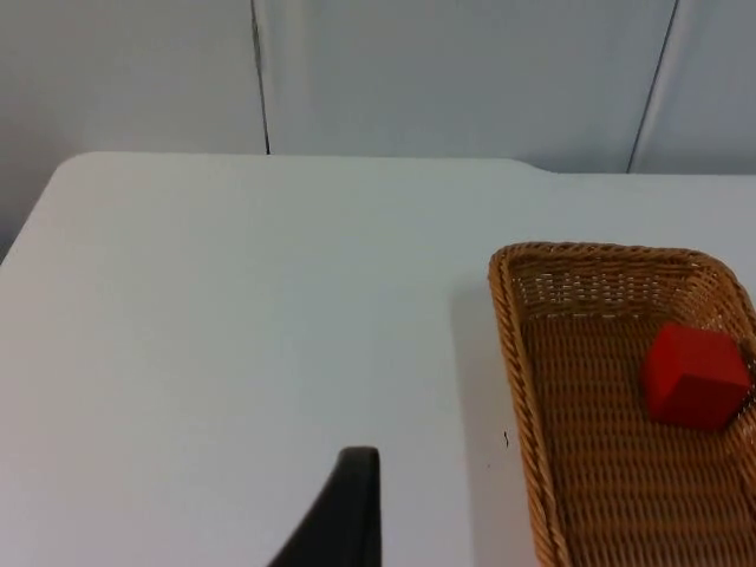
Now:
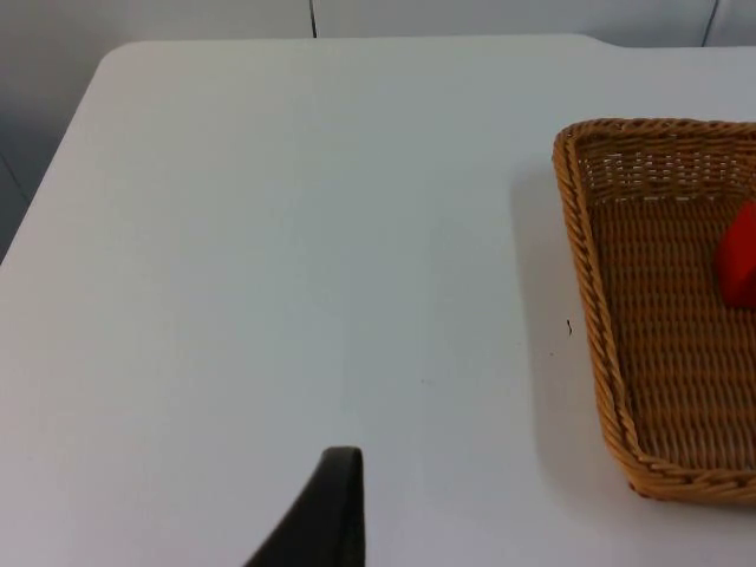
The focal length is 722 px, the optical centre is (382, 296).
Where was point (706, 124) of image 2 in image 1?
[628, 249]
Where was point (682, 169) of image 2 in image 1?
[607, 289]
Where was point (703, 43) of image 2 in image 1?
[628, 168]
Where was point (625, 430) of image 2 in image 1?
[556, 547]
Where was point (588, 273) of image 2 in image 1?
[521, 388]
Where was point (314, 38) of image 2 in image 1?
[268, 155]
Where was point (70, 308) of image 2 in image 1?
[7, 418]
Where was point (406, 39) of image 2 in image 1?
[355, 158]
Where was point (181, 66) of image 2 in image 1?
[136, 177]
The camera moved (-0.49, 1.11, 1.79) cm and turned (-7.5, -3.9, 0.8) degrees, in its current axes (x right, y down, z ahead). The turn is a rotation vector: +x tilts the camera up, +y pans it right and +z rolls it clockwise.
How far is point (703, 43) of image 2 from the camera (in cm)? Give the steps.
Match in image 1: (628, 168)
Lens distortion: small
With the camera's turn undone = (628, 168) rotated by (7.5, 3.9, -0.8) degrees = (691, 59)
Parallax in y = 59 − 43 = 16 px
Pixels from centre = 59 − 296 = -237 px
Depth = (focal length × move down − pixels from centre × move ahead) / parallax = (722 × 1.11 − (-237) × 1.79) / 16 = (801.42 − (-424.23)) / 16 = 1225.65 / 16 = 76.6 cm
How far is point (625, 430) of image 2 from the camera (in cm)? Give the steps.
Match in image 1: (556, 547)
Lens distortion: small
With the camera's turn undone = (556, 547) rotated by (7.5, 3.9, -0.8) degrees = (605, 446)
Parallax in x = 605 − 625 = -20 px
Pixels from centre = 605 − 382 = 223 px
Depth = (focal length × move right − pixels from centre × move ahead) / parallax = (722 × (-0.49) − 223 × 1.79) / (-20) = (-353.78 − 399.17) / (-20) = -752.95 / (-20) = 37.6 cm
